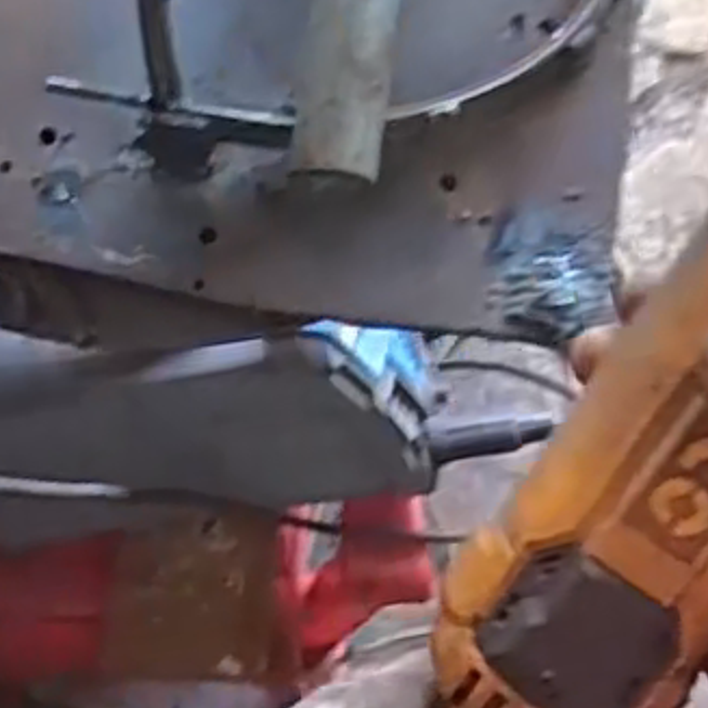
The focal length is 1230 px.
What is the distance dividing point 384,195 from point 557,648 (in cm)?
23.6

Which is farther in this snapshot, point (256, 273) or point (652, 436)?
point (256, 273)

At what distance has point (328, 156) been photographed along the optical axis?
0.444 metres

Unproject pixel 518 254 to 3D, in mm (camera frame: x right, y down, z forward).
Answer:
(64, -39, 479)

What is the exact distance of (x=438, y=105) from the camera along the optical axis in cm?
47.3

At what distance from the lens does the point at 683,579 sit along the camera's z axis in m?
0.293

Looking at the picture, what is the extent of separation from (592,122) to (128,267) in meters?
0.193

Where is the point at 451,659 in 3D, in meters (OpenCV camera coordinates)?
(0.025, 0.079, 0.323)

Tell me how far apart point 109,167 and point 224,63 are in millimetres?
70

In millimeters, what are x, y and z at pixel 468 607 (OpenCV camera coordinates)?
(30, 65, 321)

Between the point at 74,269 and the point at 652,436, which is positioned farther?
the point at 74,269

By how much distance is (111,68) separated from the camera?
50.2 cm

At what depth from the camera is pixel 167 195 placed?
1.596 ft

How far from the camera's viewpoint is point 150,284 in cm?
48.4

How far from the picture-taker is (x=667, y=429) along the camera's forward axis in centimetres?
28.6

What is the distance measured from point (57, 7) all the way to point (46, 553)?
0.665 meters

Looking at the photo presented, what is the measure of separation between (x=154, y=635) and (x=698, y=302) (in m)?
0.841

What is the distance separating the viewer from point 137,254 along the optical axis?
1.581ft

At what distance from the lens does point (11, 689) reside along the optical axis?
3.915 feet

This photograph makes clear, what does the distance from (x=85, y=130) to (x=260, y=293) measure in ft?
0.329
